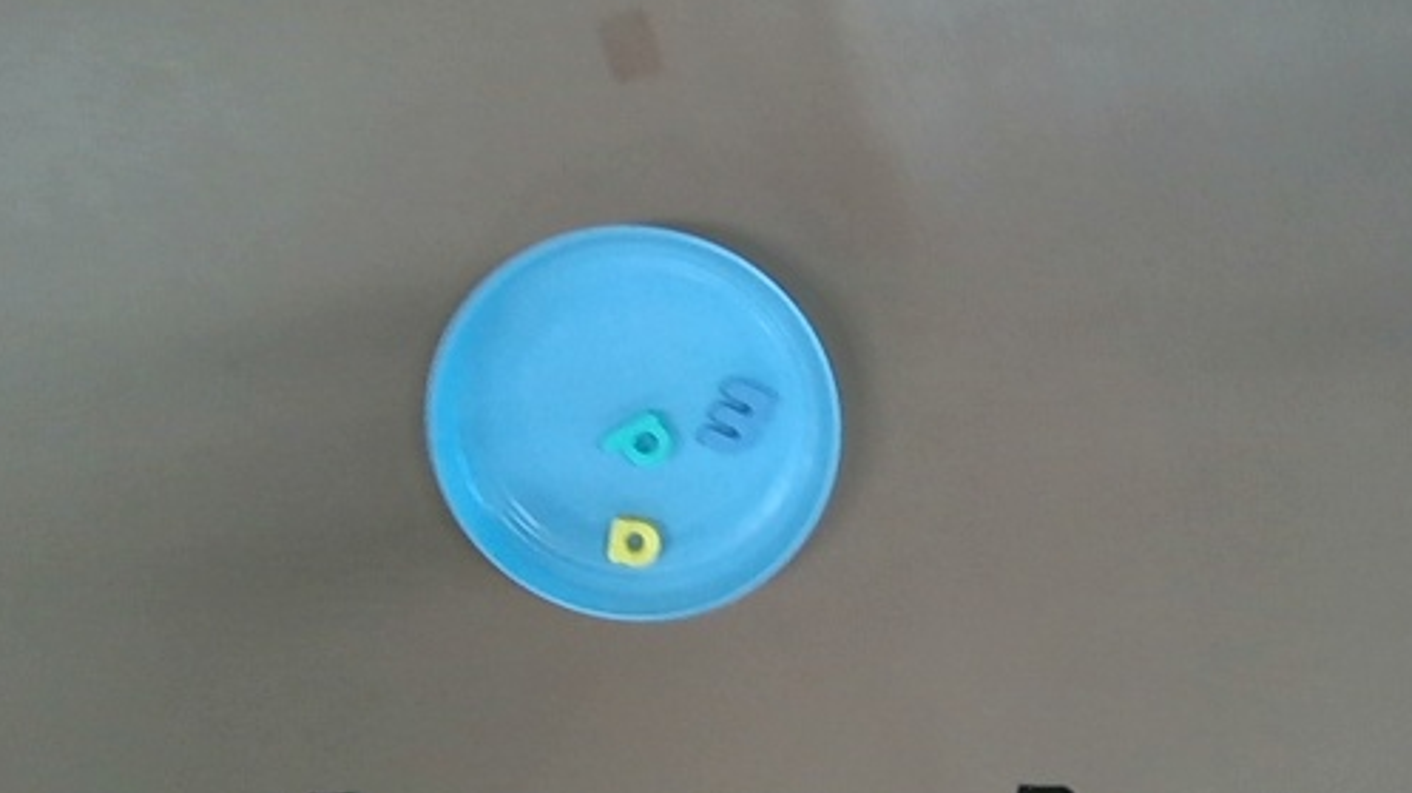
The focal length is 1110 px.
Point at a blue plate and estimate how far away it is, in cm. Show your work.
Pixel: (632, 396)
Opposite edges: (427, 423), (839, 423)
Apparent span = 839 - 427 = 412 px
Real span ~ 19.7 cm
Distance = focal length * real span / apparent span = 1110 * 19.7 / 412 = 53.1 cm
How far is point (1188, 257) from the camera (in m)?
0.533
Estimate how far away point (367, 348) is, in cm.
54.1
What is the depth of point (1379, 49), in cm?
50.9
